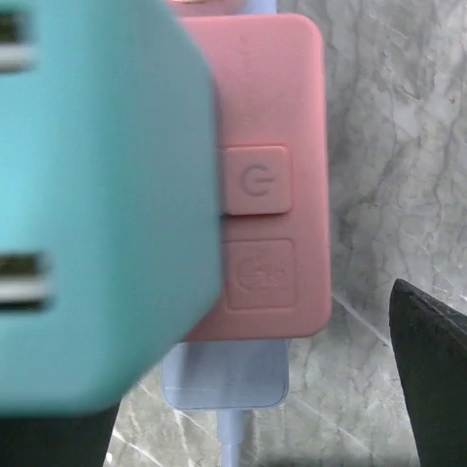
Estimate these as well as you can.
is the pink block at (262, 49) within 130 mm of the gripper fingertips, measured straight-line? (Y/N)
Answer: Y.
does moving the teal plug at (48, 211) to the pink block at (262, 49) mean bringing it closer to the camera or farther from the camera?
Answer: Farther.
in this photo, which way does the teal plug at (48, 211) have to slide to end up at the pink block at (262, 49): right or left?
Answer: Right.
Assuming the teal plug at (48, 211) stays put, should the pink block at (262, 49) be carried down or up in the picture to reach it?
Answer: Down.
